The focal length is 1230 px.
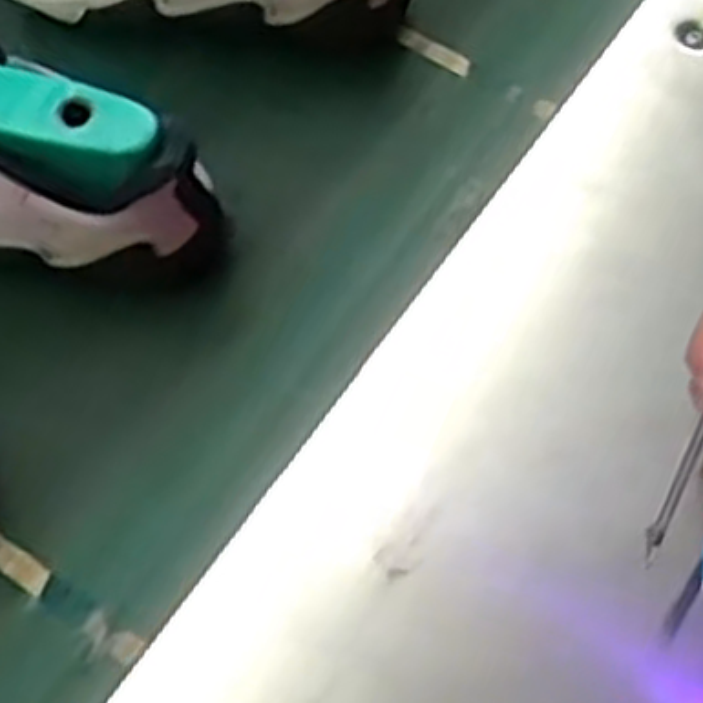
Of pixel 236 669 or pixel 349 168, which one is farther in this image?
pixel 349 168

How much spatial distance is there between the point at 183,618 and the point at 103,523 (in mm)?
63

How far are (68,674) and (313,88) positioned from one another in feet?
0.962

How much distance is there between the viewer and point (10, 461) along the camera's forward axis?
0.569m

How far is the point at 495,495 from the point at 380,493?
46mm

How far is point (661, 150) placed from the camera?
56.2 cm

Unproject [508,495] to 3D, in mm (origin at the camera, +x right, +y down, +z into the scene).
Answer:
(64, 58, 505)

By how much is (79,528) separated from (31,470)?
3.7cm

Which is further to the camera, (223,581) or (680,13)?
(680,13)

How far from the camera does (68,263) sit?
1.823ft

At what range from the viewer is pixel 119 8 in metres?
0.619

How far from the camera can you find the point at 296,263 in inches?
23.57

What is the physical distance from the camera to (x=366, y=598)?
492 millimetres

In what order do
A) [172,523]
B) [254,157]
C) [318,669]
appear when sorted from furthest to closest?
[254,157] > [172,523] > [318,669]

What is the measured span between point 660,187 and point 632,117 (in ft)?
0.132

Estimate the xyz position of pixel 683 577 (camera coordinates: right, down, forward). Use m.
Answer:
(0.129, 0.088, 0.482)

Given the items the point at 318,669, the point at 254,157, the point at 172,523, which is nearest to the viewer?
the point at 318,669

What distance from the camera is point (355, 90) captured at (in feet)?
2.056

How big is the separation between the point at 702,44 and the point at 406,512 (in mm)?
276

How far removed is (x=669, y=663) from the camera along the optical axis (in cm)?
47.4

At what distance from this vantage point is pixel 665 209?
1.805 feet

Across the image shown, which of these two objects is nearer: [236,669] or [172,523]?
[236,669]

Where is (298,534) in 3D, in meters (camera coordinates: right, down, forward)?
(-0.020, 0.071, 0.506)
